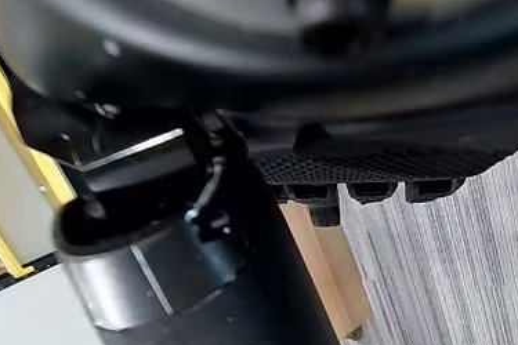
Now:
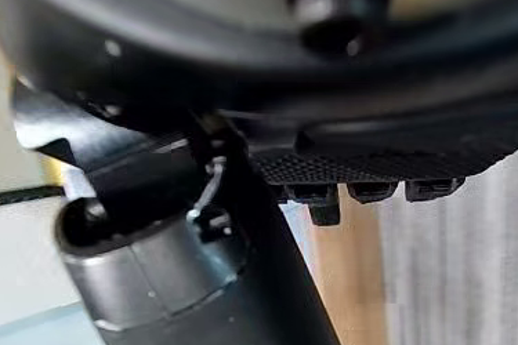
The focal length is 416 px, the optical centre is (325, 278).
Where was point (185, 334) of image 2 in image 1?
on the gripper
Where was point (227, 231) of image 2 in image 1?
on the gripper
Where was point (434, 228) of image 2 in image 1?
[376, 209]
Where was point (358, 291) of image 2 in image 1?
[333, 274]
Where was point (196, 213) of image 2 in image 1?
on the gripper
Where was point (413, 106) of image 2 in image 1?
on the gripper
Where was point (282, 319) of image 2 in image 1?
on the gripper
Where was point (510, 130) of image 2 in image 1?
on the gripper
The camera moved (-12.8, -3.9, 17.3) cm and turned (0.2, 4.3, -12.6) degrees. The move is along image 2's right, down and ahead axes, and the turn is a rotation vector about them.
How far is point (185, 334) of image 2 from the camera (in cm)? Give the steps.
Same point in image 1: it moves with the camera, so can't triangulate
Depth ~ 6.5 cm
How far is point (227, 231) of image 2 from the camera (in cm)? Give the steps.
Same point in image 1: it moves with the camera, so can't triangulate
Depth ~ 6.3 cm
